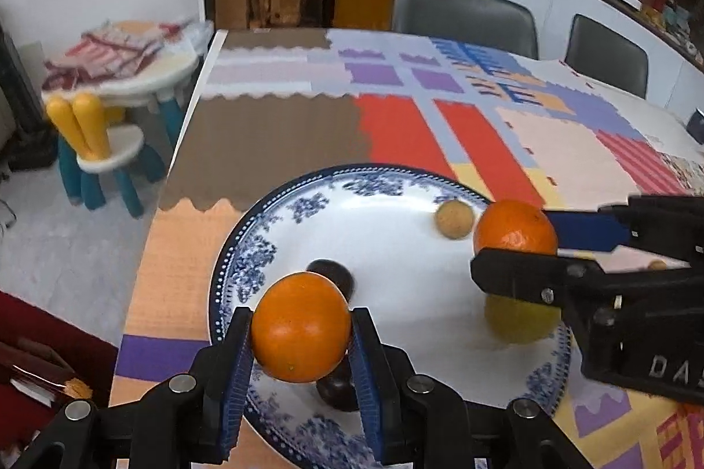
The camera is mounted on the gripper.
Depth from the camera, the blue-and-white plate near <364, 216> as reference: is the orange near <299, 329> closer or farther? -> closer
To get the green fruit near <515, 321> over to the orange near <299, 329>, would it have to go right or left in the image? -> left
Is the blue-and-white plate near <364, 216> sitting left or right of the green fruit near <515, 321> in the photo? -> left
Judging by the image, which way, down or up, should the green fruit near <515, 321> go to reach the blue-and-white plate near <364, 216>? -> up
